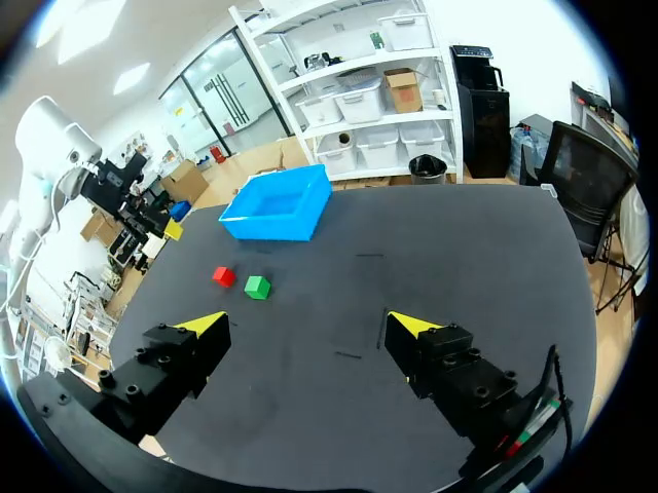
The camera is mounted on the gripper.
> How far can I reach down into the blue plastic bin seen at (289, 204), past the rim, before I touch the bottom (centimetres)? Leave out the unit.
7
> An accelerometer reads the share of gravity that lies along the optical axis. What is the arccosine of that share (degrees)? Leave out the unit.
45
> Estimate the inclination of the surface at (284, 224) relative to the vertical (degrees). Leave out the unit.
3
